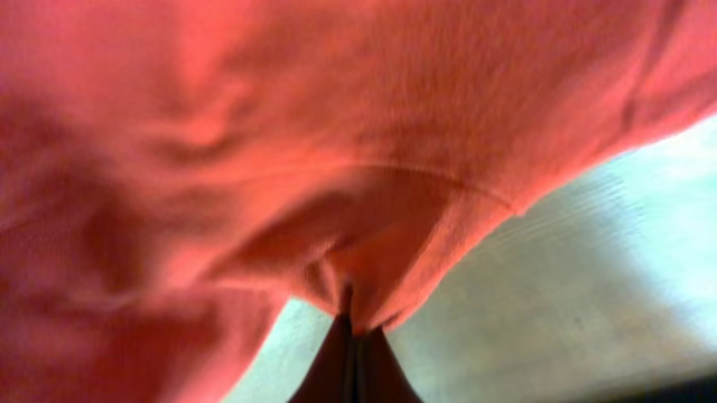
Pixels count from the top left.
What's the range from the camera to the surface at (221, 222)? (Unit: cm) The range from the camera to the surface at (221, 222) is 12.8cm.
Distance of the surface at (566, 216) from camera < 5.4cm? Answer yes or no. No.
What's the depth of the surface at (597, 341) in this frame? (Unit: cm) The distance from the camera to the surface at (597, 341) is 17.7cm.
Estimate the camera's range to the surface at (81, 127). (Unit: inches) From where the picture was taken, the surface at (81, 127) is about 4.4in away.
